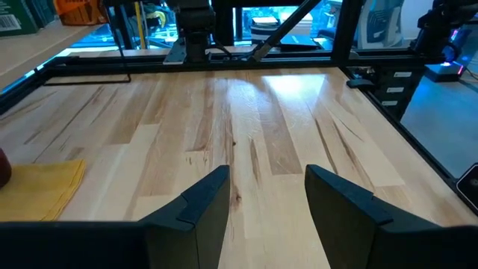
**Along the gripper's forward direction, how far do the fingertips have left to the yellow cloth at pixel (37, 193) in mm?**
Roughly 163 mm

**Where does the yellow cloth at pixel (37, 193) sit laterally compared with the fingertips in mm?**
269 mm left

**What vertical jog, in the end effector's frame, puts the fingertips in line with the yellow cloth at pixel (37, 193) in mm?**
116 mm down

